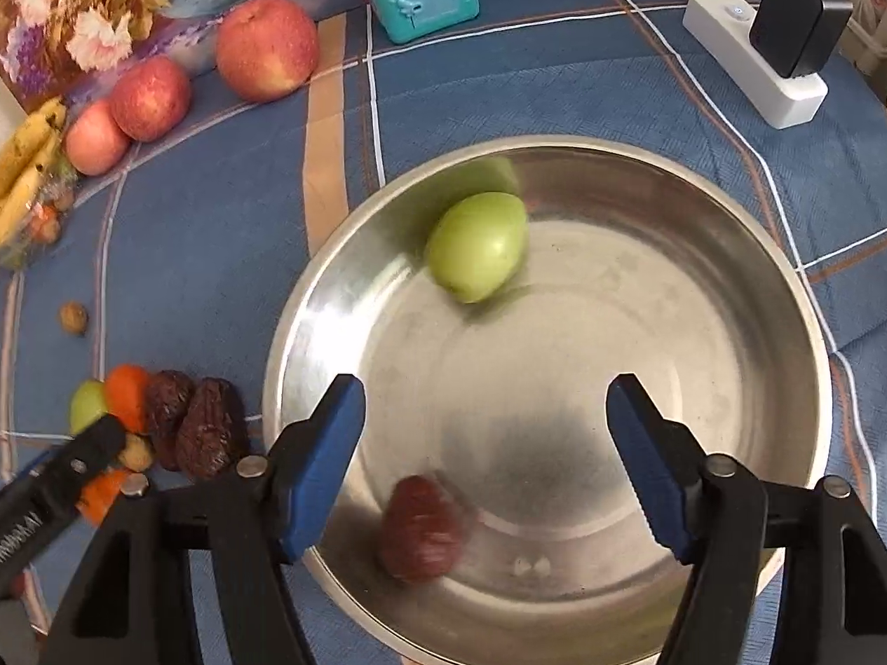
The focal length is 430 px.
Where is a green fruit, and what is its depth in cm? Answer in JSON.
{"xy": [479, 246], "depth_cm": 17.1}
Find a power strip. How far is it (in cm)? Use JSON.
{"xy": [752, 69], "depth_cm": 21.0}
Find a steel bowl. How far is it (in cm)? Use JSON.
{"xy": [730, 223], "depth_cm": 16.4}
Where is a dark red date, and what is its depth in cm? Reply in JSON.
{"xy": [420, 526], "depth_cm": 12.7}
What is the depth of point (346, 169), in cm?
22.2
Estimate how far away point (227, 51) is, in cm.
22.2
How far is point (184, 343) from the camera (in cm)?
20.2
